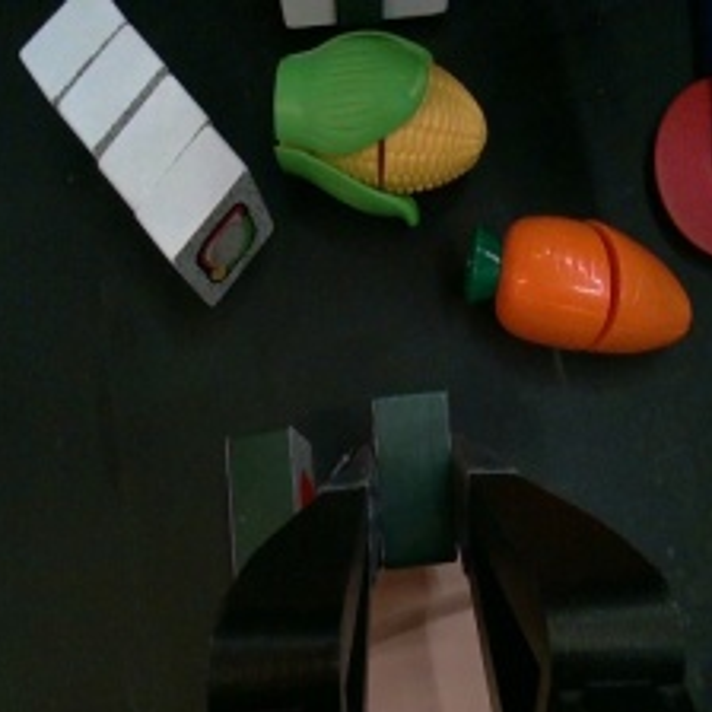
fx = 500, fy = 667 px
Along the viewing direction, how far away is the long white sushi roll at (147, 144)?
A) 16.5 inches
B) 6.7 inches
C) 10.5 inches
B) 6.7 inches
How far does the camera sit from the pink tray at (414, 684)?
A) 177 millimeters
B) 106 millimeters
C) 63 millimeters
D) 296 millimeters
A) 177 millimeters
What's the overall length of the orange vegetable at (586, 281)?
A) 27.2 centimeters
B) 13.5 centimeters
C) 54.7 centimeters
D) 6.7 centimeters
D) 6.7 centimeters
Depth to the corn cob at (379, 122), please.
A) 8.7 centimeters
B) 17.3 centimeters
B) 17.3 centimeters
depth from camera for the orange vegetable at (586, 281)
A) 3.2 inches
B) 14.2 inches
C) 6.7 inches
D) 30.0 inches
C) 6.7 inches
